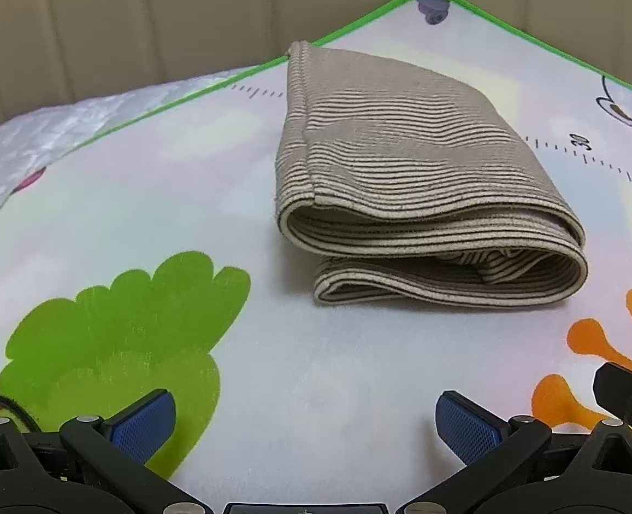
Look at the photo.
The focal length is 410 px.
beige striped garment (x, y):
(418, 191)
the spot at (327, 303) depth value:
9 inches.
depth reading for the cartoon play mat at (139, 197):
12 inches.
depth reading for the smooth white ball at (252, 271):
Not found.
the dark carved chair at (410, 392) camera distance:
Not in view.
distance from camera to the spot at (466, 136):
9 inches.
